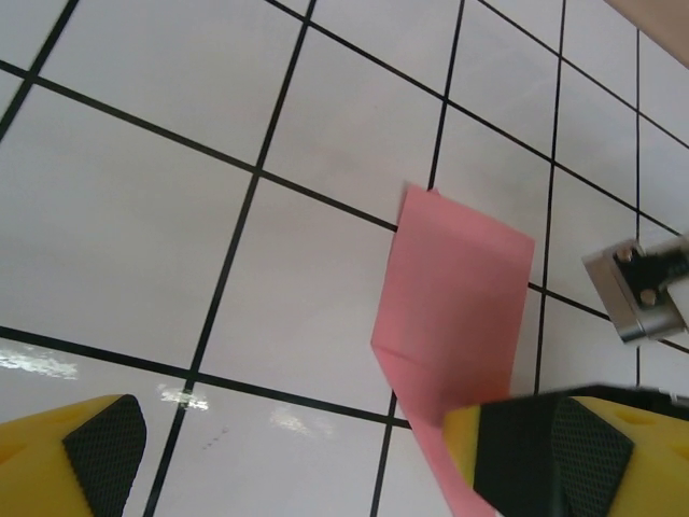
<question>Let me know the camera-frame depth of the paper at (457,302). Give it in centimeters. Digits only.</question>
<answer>24.7</answer>
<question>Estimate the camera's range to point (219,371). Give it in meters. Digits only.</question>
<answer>0.184</answer>
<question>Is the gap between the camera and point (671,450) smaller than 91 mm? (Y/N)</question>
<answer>Y</answer>
